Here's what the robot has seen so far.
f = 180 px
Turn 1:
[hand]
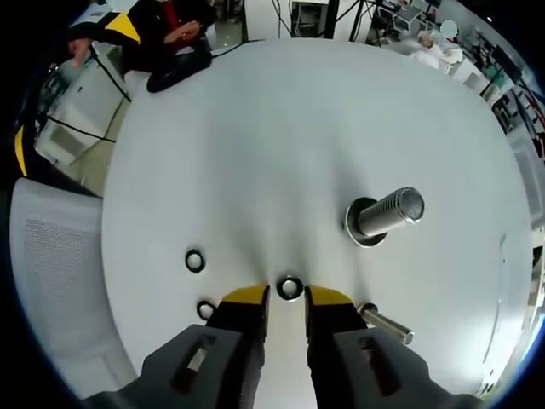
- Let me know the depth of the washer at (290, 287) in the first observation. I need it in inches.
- About 4.7 inches.
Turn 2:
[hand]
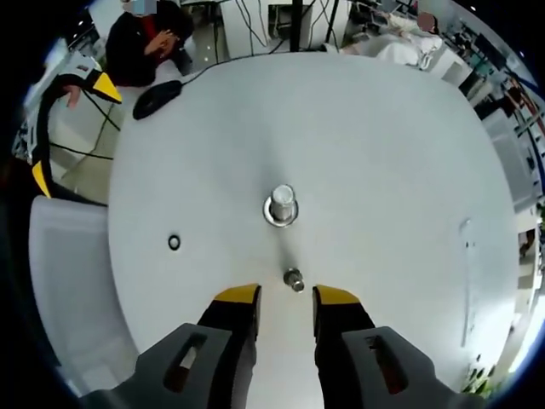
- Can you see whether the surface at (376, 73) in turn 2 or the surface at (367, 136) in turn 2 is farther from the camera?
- The surface at (376, 73) in turn 2.
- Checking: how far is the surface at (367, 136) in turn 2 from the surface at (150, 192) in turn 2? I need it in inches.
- About 12.2 inches.
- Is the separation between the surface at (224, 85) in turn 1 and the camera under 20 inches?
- Yes.
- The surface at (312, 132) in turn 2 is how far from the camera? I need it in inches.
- About 8.7 inches.
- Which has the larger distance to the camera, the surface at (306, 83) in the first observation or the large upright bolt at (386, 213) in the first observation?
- The surface at (306, 83) in the first observation.
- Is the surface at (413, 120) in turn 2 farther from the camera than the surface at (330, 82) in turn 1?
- Yes.
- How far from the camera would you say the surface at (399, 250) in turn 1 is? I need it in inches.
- About 4.9 inches.
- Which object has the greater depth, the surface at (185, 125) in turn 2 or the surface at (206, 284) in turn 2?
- The surface at (185, 125) in turn 2.
